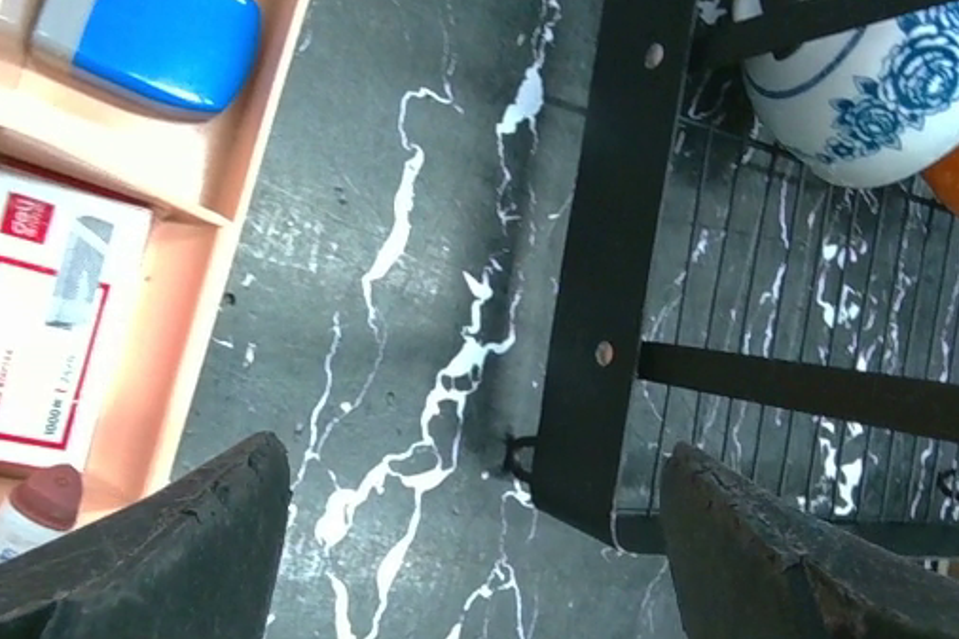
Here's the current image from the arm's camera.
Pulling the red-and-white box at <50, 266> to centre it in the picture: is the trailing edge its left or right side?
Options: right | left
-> left
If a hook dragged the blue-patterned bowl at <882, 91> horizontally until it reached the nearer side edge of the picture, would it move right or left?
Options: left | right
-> right
